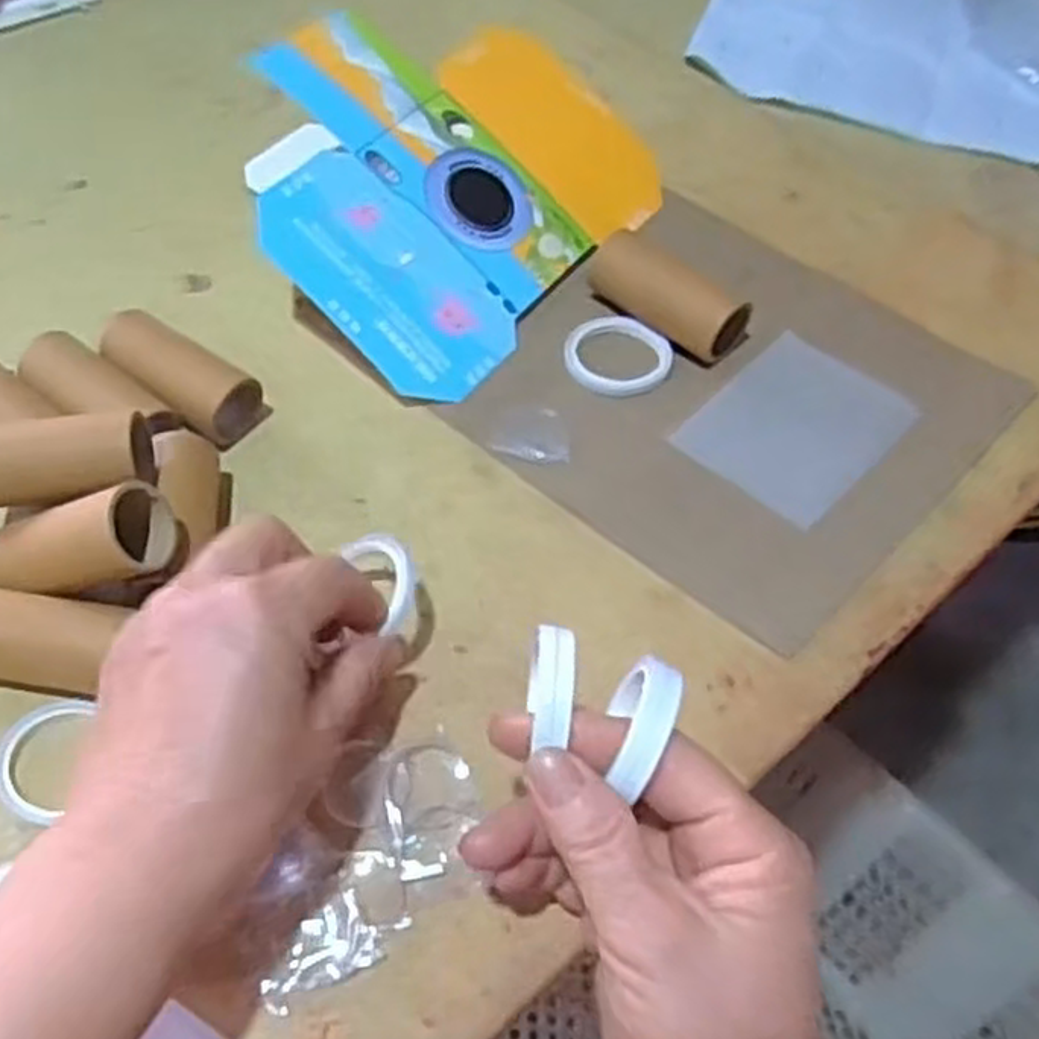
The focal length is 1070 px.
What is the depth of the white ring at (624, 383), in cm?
49.2
